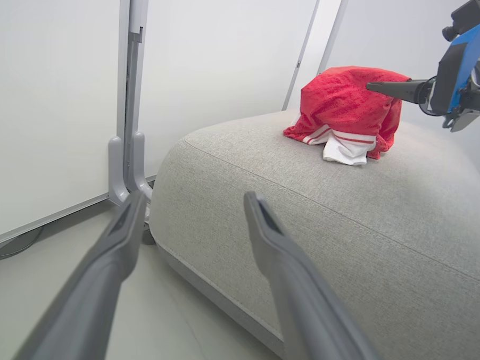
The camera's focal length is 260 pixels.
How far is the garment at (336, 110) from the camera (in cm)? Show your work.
Real span ~ 16.7 cm
Edges: (300, 101), (398, 125)
Apparent span = sqrt((398 - 300)**2 + (125 - 101)**2) = 101 px
Distance = focal length * real span / apparent span = 260 * 16.7 / 101 = 43.0 cm
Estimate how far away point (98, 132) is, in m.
0.635
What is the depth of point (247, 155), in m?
0.421
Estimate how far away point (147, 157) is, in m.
0.821
